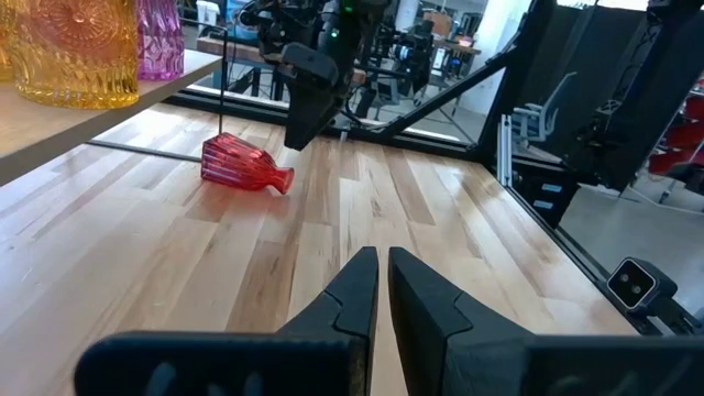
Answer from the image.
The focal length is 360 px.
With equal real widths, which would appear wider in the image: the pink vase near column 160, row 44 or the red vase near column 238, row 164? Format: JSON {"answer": "the pink vase"}
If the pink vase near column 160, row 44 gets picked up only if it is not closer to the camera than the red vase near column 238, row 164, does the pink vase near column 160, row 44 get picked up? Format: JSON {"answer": "no"}
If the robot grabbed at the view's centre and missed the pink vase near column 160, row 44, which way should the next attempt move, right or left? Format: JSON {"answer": "left"}
